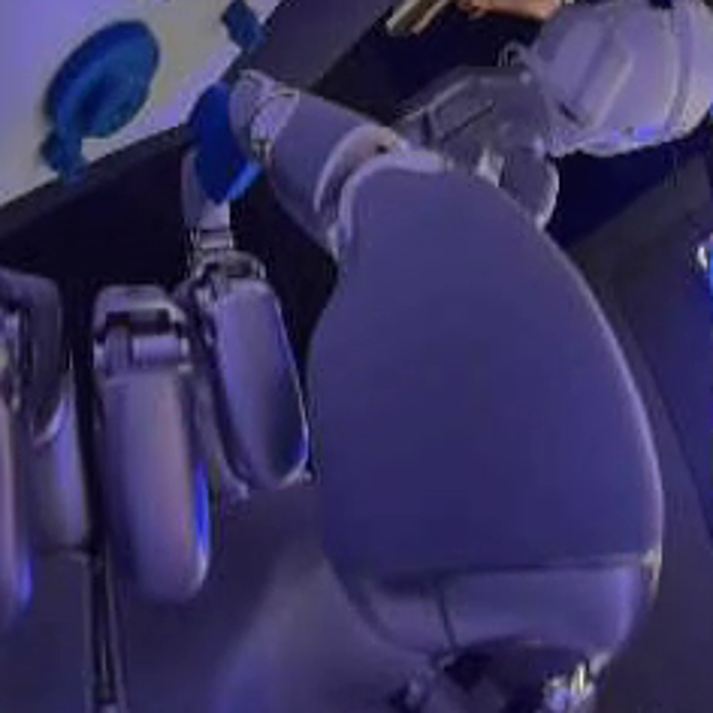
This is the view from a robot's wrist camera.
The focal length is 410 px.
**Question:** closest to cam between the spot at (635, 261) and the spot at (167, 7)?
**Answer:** the spot at (167, 7)

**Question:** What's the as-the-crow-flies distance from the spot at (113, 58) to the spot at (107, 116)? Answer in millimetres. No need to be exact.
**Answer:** 27mm

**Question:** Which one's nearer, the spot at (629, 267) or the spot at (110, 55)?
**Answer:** the spot at (110, 55)

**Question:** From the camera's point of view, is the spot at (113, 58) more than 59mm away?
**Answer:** yes

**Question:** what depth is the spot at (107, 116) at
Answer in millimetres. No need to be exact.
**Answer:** 153mm

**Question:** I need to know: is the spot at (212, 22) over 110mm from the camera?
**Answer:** yes

